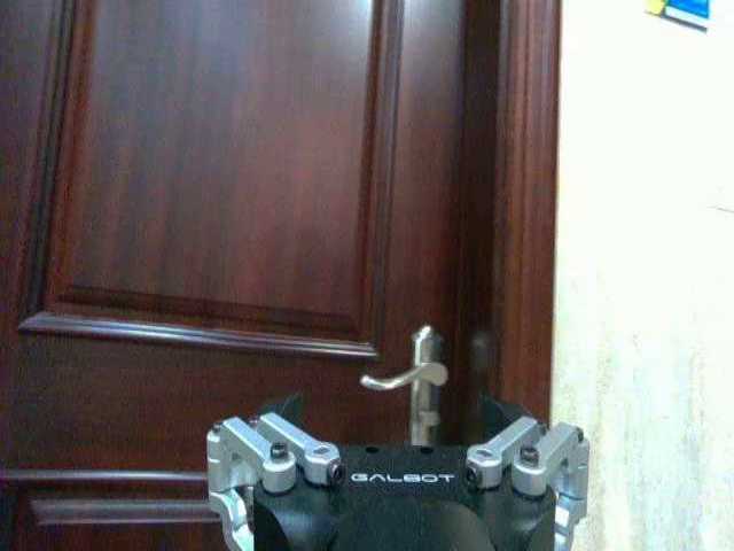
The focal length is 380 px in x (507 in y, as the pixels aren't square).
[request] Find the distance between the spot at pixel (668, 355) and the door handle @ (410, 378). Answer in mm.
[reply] 363 mm
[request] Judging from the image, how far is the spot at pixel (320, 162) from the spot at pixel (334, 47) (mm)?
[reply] 130 mm
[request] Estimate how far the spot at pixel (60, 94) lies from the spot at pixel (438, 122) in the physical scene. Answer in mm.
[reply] 496 mm
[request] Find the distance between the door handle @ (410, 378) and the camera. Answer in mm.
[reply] 483 mm
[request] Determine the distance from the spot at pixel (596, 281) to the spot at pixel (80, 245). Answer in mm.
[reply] 658 mm
